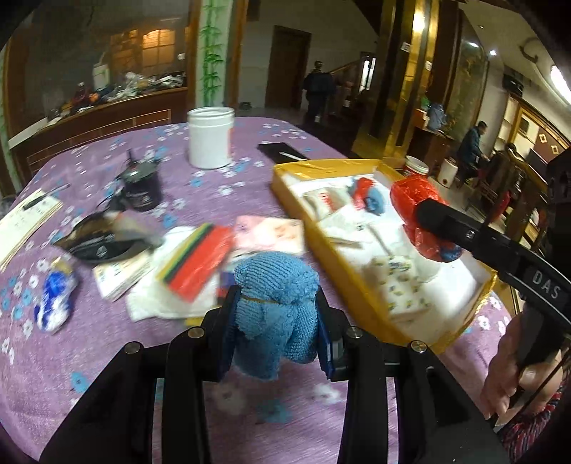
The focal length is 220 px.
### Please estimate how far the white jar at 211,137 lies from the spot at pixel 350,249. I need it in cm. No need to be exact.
29

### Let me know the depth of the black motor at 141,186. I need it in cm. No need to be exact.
26

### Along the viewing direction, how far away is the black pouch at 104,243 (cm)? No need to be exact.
17

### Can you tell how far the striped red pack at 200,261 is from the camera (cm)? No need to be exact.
18

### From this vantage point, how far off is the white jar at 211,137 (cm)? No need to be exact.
35

